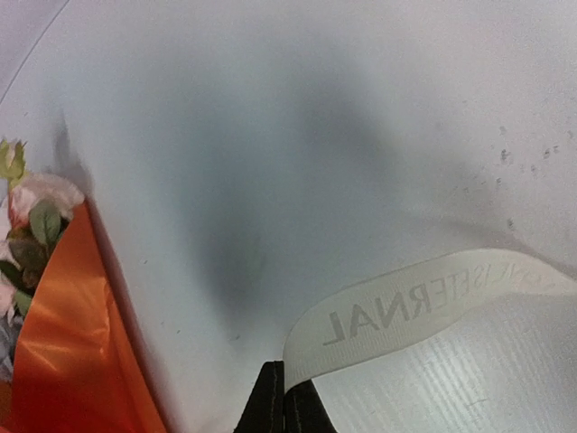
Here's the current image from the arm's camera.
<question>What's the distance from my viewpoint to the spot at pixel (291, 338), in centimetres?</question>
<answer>About 15.1 centimetres</answer>
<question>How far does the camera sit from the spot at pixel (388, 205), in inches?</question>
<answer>About 5.6 inches</answer>
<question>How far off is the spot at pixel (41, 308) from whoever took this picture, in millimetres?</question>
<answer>About 148 millimetres</answer>
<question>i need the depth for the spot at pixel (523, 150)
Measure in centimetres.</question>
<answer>About 12.2 centimetres</answer>
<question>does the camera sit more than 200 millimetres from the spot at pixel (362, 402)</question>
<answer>No</answer>
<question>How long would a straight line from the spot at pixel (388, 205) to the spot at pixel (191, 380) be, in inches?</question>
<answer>About 6.2 inches</answer>
